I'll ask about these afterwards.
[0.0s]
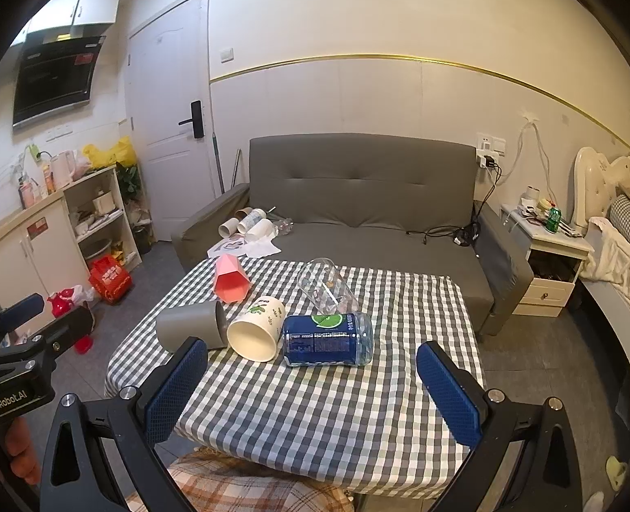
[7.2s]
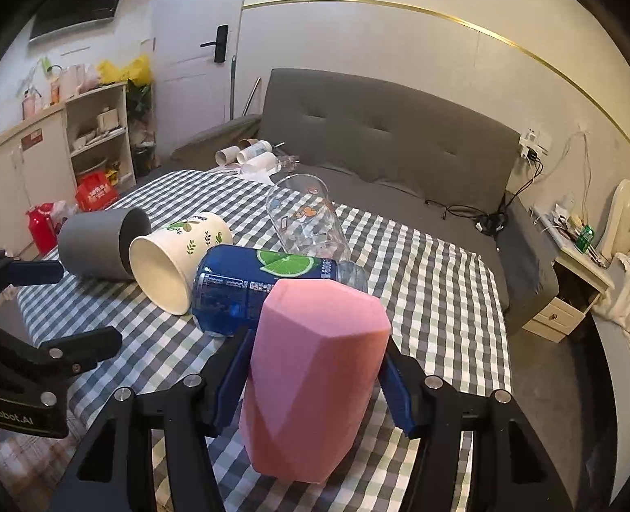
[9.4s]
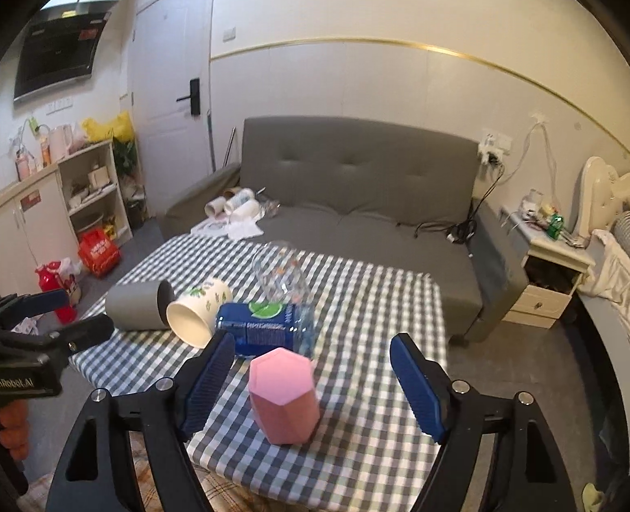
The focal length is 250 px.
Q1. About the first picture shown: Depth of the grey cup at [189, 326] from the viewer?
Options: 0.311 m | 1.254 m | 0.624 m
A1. 0.311 m

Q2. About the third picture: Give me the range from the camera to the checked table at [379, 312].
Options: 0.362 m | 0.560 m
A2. 0.362 m

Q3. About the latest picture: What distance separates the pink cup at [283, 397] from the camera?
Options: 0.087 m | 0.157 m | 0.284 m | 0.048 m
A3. 0.157 m

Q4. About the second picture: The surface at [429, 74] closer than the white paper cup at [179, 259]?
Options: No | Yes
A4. No

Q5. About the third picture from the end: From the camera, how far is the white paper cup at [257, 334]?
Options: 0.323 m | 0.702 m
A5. 0.323 m

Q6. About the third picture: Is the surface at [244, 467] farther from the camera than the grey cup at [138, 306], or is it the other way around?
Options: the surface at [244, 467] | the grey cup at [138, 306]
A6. the grey cup at [138, 306]

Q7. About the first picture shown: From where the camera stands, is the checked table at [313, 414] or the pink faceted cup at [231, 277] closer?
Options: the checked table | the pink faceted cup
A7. the checked table

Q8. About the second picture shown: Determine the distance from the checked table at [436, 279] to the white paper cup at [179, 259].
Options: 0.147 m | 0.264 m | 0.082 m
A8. 0.264 m

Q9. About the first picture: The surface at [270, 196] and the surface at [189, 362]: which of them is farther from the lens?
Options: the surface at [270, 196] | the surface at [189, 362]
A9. the surface at [270, 196]

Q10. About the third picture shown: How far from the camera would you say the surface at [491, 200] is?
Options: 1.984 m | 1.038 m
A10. 1.038 m

